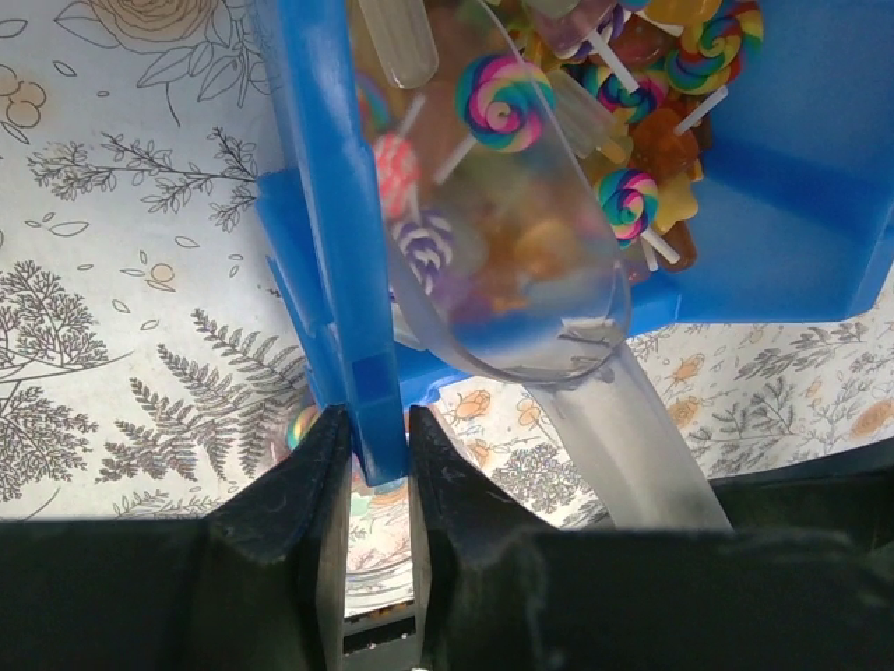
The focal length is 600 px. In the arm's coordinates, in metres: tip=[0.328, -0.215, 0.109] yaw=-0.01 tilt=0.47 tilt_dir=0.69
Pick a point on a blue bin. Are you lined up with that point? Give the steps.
Blue bin: pixel (834, 118)
Where the gripper would land: (291, 260)
Gap right in the picture ~ 0.124 m
Gap up in the picture ~ 0.062 m
Picture right, in the arm's axes = (cos(yaw), sin(yaw)) = (cos(-0.01), sin(-0.01)) = (1.000, -0.010)
Picture up, in the arm's axes = (-sin(yaw), cos(yaw)) = (0.010, 1.000)
Move = gap right * picture right + gap up * picture up = 0.124 * (1.000, -0.010) + 0.062 * (0.010, 1.000) = (0.125, 0.061) m
Target = tip + move = (0.328, -0.215) + (0.125, 0.061) = (0.453, -0.154) m
Distance to move = sqrt(0.125**2 + 0.061**2) = 0.139 m
Lined up (within 0.02 m)? 0.139 >= 0.02, so no
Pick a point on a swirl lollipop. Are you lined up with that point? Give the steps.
Swirl lollipop: pixel (500, 91)
Where the gripper would land: (291, 260)
Gap right in the picture ~ 0.040 m
Gap up in the picture ~ 0.069 m
Picture right, in the arm's axes = (cos(yaw), sin(yaw)) = (cos(-0.01), sin(-0.01)) = (1.000, -0.010)
Picture up, in the arm's axes = (-sin(yaw), cos(yaw)) = (0.010, 1.000)
Move = gap right * picture right + gap up * picture up = 0.040 * (1.000, -0.010) + 0.069 * (0.010, 1.000) = (0.041, 0.069) m
Target = tip + move = (0.328, -0.215) + (0.041, 0.069) = (0.369, -0.146) m
Distance to move = sqrt(0.041**2 + 0.069**2) = 0.080 m
Lined up (within 0.02 m)? 0.080 >= 0.02, so no
